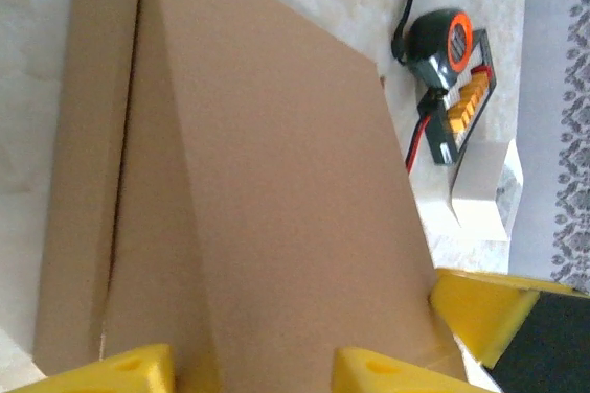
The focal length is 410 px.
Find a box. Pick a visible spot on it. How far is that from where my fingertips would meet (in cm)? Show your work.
Where the fingertips would meet: at (253, 365), depth ≈ 9.4 cm
Box: at (234, 223), depth ≈ 11.1 cm
Forward = object depth - fingertip depth = 11.1 - 9.4 = 1.7 cm
Right of the fingertips ≈ -0.5 cm
Down from the fingertips ≈ -3.2 cm
Total distance = sqrt(forward^2 + right^2 + down^2) = sqrt(1.7^2 + (-0.5)^2 + (-3.2)^2) = 3.7 cm
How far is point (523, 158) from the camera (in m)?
0.625
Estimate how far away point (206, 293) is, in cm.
9.7
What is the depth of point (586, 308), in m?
0.139
